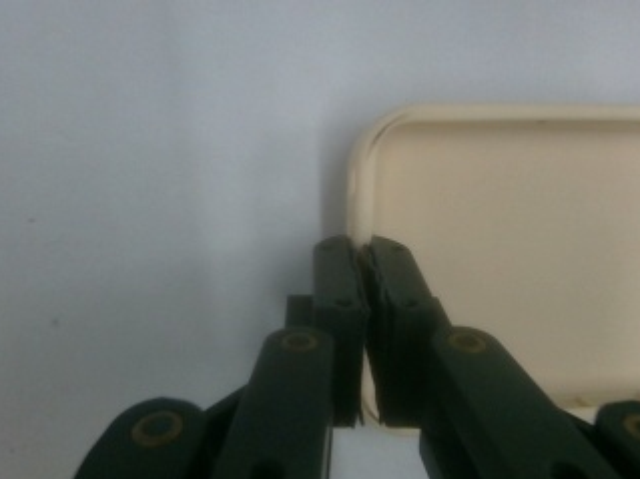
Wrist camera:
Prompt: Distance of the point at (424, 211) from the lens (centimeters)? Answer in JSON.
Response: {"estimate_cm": 10.4}

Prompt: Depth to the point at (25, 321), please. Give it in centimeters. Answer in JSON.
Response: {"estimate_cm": 9.9}

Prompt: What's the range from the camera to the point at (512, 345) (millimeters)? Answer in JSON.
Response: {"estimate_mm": 116}

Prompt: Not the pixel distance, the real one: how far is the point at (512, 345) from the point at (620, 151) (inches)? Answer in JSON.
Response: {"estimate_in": 2.7}

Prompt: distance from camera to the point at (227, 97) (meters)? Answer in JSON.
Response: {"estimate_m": 0.105}

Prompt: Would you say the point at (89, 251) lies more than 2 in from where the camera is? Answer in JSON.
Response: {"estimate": true}

